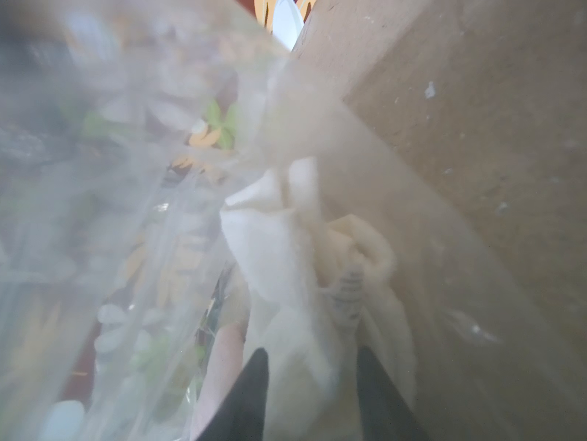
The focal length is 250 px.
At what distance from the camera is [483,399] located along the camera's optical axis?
8.0 cm

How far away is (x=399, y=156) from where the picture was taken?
0.435ft

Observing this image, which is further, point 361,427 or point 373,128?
point 373,128

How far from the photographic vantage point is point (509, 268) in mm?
79

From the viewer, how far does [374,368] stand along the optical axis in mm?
78

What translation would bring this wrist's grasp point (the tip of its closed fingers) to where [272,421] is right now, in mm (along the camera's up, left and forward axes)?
(-8, 14, -17)

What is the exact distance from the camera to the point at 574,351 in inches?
2.46

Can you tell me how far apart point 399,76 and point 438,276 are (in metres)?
0.110

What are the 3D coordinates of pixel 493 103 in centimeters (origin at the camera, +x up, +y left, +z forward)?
(4.3, -7.9, 9.1)

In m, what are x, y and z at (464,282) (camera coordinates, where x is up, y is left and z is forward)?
(-0.022, -0.067, 0.091)

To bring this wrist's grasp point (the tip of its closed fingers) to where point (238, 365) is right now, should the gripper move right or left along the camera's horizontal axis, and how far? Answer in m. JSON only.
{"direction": "left", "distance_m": 0.037}

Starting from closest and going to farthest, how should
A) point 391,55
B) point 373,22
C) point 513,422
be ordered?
point 513,422 < point 391,55 < point 373,22

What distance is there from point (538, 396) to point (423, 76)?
133 millimetres

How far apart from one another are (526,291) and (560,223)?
22 millimetres

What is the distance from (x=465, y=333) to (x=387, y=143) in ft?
0.324

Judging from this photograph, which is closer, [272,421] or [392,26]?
[272,421]

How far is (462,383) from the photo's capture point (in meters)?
0.086

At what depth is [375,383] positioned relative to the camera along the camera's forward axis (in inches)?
2.85

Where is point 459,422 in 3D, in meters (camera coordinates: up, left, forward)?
(-0.069, -0.061, 0.086)

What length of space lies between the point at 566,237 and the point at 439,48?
101 millimetres

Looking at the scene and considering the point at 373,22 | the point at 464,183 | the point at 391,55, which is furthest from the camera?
the point at 373,22

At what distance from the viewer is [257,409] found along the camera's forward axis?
0.074 meters

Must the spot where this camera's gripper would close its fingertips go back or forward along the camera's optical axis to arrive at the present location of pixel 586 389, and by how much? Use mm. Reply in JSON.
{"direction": "back", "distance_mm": 36}

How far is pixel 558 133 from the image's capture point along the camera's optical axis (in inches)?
2.84

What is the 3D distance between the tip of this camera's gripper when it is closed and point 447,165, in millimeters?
96

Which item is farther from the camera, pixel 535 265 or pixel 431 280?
pixel 431 280
